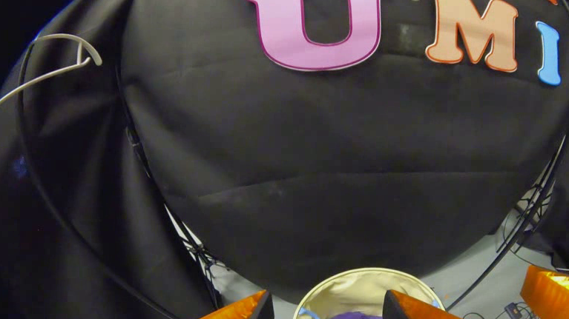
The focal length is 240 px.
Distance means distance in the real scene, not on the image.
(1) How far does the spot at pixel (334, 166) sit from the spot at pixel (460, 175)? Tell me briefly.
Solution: ~37.7 cm
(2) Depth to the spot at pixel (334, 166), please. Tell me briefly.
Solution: Around 57.2 cm.
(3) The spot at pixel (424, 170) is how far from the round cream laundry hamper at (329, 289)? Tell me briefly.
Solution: roughly 44.7 cm
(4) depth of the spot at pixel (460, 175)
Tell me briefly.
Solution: I'd estimate 54.4 cm.
